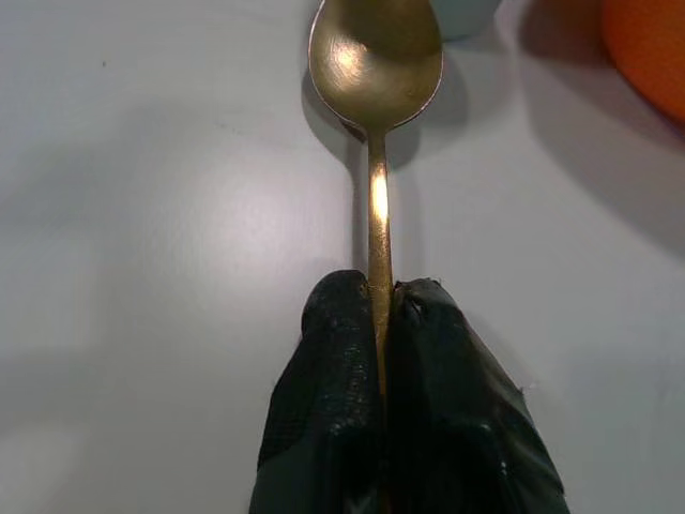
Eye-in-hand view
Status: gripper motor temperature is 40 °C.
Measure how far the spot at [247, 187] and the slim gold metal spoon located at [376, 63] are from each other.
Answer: 4.8 cm
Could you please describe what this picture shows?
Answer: A gripper with dark-covered fingertips is holding a gold-coloured spoon above a pale surface, with parts of an orange object and a light bluish object visible near the top.
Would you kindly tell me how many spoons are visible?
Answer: One spoon
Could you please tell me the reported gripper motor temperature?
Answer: 40 °C
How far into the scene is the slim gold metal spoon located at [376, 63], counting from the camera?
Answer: 11.7 cm
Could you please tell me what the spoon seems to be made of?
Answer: Gold-coloured metal
